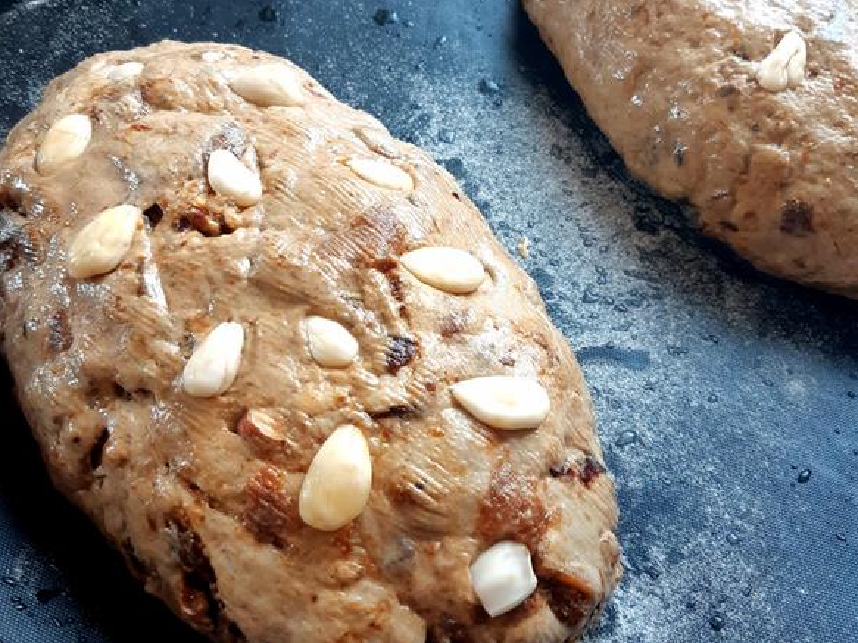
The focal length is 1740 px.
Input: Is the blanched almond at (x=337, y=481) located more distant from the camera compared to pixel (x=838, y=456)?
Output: nope
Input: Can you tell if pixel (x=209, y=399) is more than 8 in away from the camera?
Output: yep
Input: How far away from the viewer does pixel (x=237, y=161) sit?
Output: roughly 37.2 cm
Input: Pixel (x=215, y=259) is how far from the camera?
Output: roughly 35.5 cm
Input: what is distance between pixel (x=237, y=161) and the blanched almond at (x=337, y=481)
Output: roughly 7.8 cm
